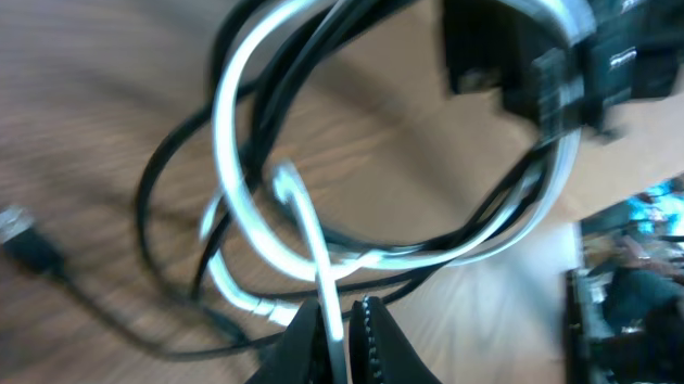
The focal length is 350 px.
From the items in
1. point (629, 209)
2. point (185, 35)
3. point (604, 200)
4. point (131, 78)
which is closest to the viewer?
point (131, 78)

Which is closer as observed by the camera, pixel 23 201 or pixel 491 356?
pixel 23 201

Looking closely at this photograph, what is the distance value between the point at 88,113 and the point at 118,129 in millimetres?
18

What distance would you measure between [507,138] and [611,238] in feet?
8.338

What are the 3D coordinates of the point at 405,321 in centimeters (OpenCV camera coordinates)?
(5.6, 11.4, 31.0)

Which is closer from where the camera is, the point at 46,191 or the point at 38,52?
the point at 46,191

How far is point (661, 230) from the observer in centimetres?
245.7

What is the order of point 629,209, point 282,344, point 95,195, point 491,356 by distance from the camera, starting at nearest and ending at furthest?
point 282,344
point 95,195
point 491,356
point 629,209

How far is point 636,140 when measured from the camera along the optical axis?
818 millimetres

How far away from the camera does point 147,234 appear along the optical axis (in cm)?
20.6

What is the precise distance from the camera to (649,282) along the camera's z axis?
1.445 meters

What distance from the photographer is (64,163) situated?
0.196 m

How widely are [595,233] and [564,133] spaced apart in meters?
3.384

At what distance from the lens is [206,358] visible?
193 millimetres

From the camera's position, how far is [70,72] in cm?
22.5

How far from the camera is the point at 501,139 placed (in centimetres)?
83.5

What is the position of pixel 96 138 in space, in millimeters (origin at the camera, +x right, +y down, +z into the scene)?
(-150, -33, 215)

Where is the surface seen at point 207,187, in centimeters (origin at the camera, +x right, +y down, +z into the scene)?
(-9.5, -0.3, 24.9)

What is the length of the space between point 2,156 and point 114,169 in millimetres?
49

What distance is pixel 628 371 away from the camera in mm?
425

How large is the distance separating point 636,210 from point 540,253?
2.719m

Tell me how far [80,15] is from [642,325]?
66.3 cm

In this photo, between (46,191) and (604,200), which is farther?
(604,200)
